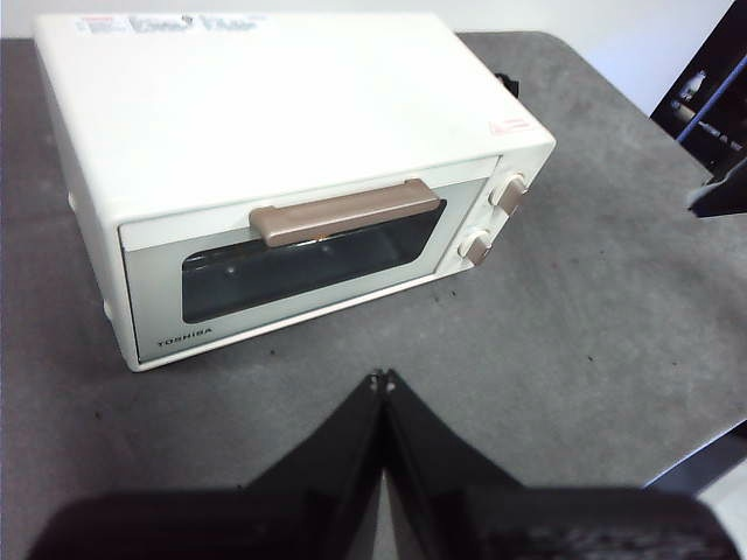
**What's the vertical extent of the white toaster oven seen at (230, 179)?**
Approximately 205 millimetres.

